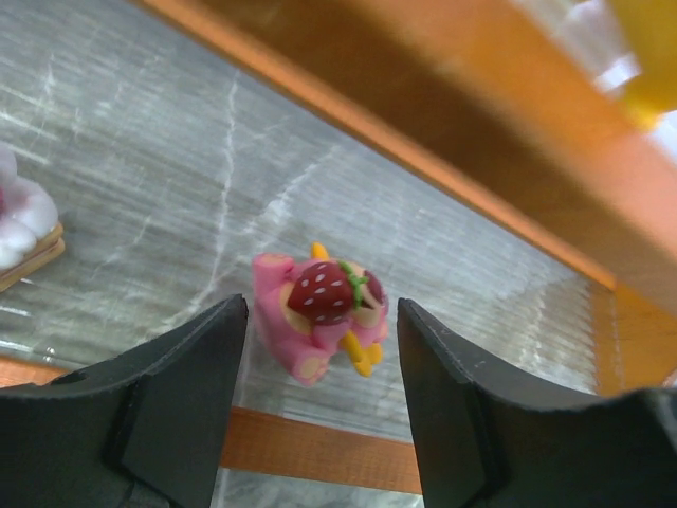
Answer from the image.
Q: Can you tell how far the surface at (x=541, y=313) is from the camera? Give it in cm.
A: 31.3 cm
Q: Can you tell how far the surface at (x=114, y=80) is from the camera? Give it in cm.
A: 17.8 cm
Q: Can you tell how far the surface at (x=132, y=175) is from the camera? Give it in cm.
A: 17.2 cm
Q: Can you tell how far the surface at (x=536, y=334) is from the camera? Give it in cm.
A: 30.2 cm
